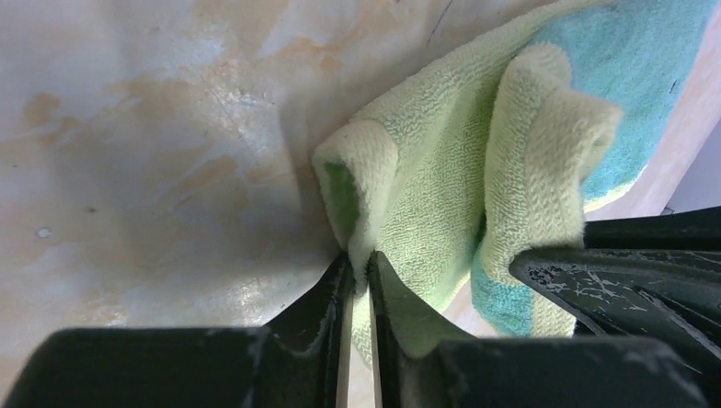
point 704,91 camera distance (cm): 36.9
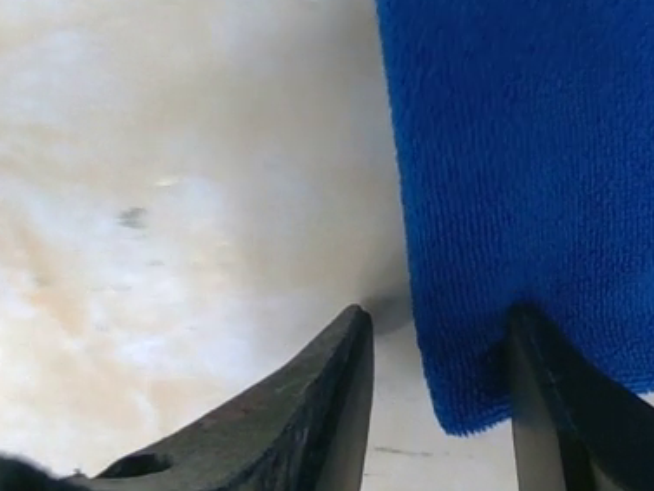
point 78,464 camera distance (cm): 16.9
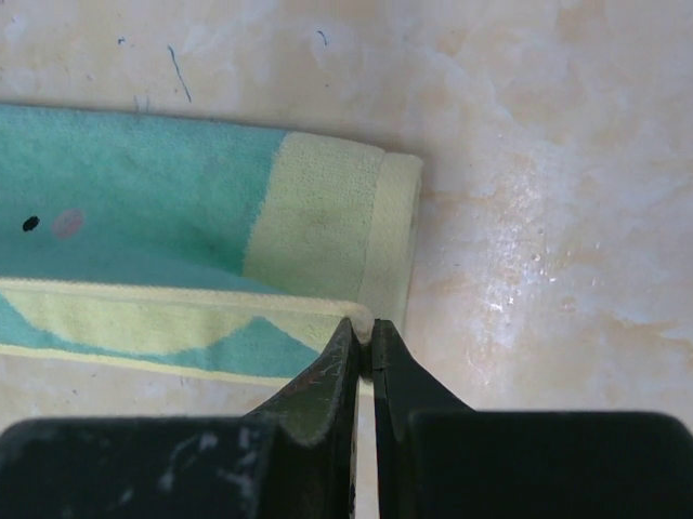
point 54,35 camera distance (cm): 21.7
